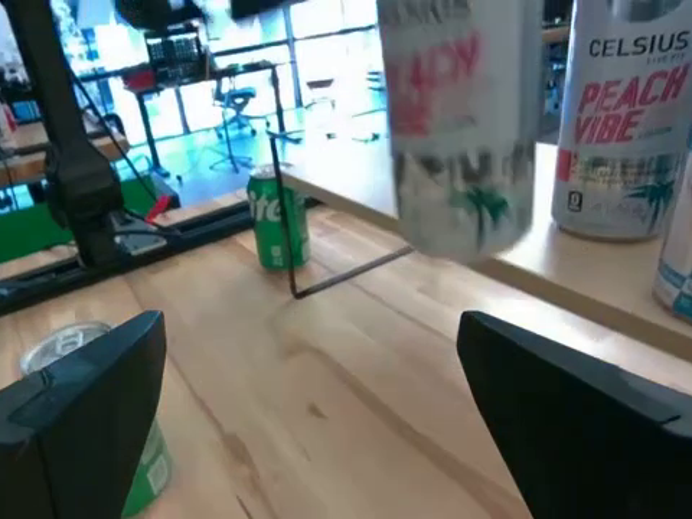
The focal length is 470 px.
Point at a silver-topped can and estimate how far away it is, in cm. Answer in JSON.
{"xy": [460, 43], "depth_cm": 16.1}
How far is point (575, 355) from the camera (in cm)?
8.1
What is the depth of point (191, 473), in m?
0.331
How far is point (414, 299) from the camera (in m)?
0.485
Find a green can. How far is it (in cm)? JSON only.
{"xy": [261, 186], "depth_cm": 51.8}
